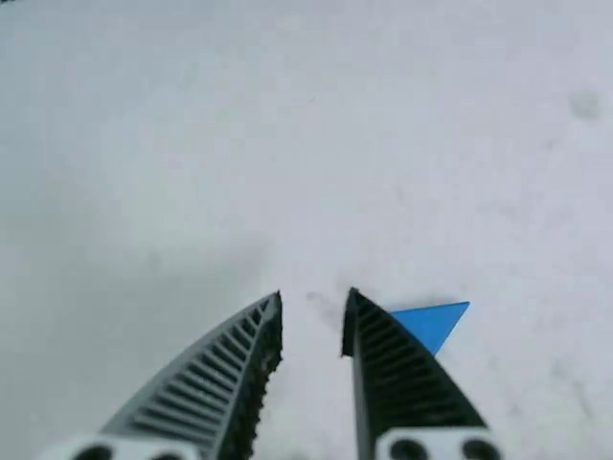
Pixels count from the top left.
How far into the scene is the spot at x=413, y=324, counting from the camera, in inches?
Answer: The depth is 7.3 in.
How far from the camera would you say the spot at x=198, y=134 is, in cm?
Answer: I'd estimate 21.5 cm.
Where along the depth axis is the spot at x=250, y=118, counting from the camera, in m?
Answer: The depth is 0.215 m.
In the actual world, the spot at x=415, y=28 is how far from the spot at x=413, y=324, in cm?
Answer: Close to 14.7 cm.
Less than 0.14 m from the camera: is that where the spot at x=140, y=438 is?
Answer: yes
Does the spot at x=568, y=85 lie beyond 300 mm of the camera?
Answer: no
